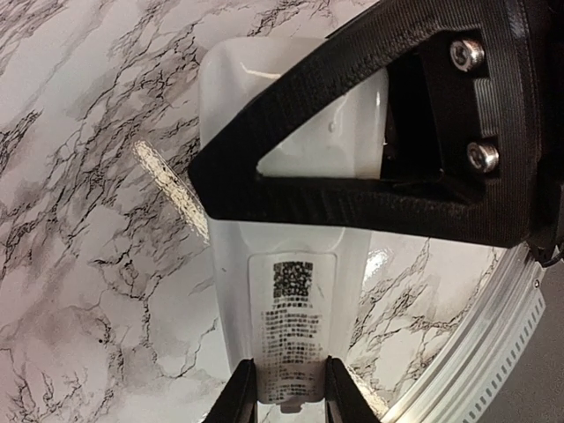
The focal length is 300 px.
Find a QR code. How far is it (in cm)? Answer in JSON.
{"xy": [293, 275], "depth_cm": 8.1}
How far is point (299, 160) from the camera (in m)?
0.066
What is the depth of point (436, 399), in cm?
22.2
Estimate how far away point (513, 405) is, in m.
0.246
